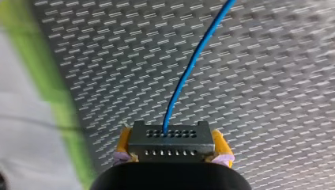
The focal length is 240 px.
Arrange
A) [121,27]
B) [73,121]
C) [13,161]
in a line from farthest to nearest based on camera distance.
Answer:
[13,161], [73,121], [121,27]

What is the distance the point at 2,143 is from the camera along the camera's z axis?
0.51m

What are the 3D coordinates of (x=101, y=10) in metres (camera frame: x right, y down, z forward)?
(-0.075, -0.101, 0.266)

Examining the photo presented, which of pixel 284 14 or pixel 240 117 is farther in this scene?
pixel 240 117

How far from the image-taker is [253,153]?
14.20 inches

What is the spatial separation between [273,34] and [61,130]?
0.37 meters

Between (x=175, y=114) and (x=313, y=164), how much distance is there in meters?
0.21

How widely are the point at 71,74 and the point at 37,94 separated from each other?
87mm

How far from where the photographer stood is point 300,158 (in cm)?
34.8

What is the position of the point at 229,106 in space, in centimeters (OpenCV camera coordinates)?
(8.1, 0.6, 31.4)

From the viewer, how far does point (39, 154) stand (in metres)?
0.50

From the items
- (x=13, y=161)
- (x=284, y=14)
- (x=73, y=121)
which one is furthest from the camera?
(x=13, y=161)

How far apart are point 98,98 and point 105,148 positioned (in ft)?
0.38

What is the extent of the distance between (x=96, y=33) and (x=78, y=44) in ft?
0.10

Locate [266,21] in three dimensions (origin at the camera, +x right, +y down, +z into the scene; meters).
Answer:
(0.098, -0.080, 0.239)

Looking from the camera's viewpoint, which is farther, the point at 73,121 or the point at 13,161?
the point at 13,161

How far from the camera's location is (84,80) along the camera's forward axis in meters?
0.34

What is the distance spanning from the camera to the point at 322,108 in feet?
0.94

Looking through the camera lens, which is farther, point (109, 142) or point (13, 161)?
point (13, 161)

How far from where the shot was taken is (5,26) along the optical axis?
30.6 centimetres

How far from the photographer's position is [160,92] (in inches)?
12.71

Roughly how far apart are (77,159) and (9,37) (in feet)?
0.83

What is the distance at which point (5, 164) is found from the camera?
23.22 inches
